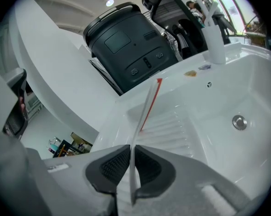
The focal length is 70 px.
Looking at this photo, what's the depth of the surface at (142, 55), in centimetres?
~41.9 cm
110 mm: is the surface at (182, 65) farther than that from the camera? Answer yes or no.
Yes
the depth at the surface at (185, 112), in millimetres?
~140 mm
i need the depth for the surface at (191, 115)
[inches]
~5.1 in
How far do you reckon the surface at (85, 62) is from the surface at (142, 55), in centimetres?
~36.3 cm
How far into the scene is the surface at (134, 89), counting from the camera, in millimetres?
~286 mm
